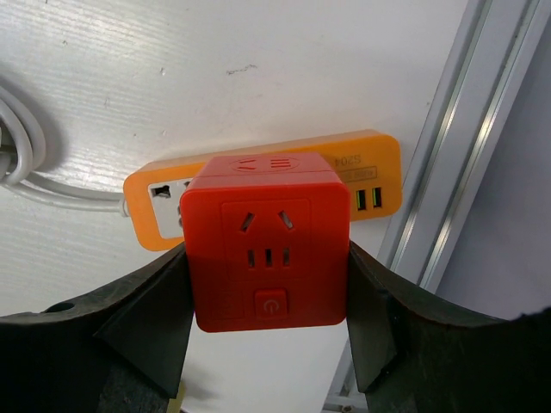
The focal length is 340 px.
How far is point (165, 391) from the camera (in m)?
0.10
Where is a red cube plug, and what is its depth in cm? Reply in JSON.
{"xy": [267, 217], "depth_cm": 11.6}
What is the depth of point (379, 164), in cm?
18.9
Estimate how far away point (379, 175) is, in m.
0.19
